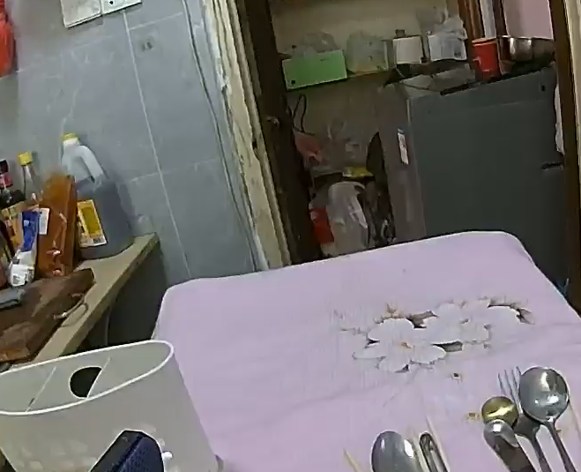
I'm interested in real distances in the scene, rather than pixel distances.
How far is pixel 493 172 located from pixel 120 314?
1.001 metres

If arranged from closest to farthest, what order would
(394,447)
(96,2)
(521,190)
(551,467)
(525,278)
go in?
(551,467) → (394,447) → (525,278) → (96,2) → (521,190)

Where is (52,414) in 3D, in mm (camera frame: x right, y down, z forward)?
(-162, 112, 322)

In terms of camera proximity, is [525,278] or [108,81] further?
[108,81]

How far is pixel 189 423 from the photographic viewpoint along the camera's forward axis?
36.1 cm

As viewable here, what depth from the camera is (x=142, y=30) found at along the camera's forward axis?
3.207ft

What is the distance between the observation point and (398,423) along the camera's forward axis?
0.392m

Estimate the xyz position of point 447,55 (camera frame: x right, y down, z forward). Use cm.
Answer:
(60.8, -74.1, 204.1)

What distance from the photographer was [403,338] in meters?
0.511

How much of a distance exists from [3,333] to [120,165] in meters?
0.454

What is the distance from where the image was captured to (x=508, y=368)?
1.354 feet

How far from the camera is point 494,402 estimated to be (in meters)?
0.375

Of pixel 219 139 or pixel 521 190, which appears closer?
pixel 219 139

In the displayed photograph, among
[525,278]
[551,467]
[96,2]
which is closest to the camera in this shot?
[551,467]

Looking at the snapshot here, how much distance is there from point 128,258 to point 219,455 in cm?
63.5

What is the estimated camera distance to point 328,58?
2080 millimetres

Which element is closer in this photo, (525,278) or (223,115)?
(525,278)

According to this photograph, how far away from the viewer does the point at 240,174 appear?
3.483 feet

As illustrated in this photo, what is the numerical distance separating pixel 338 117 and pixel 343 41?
0.351 m

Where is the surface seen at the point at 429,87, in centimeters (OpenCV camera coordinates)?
(37.3, -41.5, 142.8)

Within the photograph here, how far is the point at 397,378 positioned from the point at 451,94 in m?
1.046

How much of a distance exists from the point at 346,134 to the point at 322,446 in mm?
1928

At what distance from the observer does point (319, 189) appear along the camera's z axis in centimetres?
207.8
